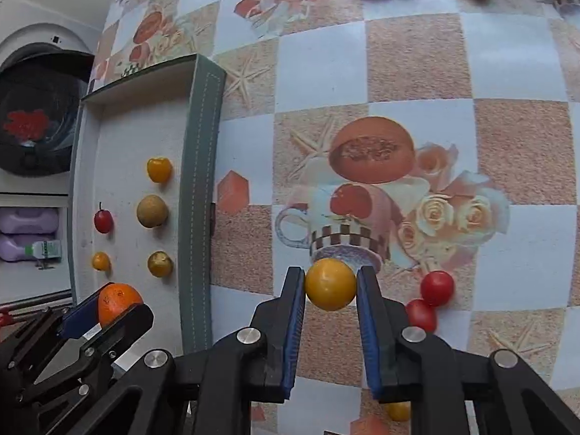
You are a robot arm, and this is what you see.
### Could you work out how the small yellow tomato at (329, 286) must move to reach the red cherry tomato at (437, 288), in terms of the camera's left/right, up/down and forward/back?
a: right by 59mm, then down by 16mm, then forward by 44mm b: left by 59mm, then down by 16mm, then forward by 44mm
a

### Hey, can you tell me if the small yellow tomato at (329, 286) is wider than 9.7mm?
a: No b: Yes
b

